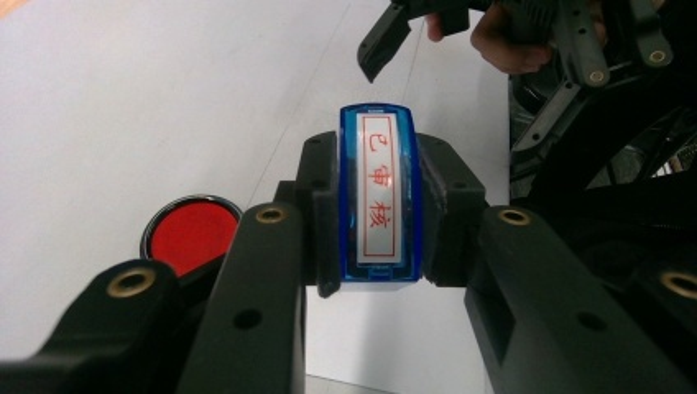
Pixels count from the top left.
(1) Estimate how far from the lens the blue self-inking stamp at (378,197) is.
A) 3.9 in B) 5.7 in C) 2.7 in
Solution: A)
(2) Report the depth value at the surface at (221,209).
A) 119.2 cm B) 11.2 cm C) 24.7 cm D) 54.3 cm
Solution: C)
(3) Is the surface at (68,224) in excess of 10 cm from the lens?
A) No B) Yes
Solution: B)
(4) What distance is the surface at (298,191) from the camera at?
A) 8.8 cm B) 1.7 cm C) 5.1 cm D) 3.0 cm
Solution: A)
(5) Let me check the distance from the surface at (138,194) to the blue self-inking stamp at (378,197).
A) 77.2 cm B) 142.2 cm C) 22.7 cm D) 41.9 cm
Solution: C)
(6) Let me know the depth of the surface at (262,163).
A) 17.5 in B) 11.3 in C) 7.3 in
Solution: B)
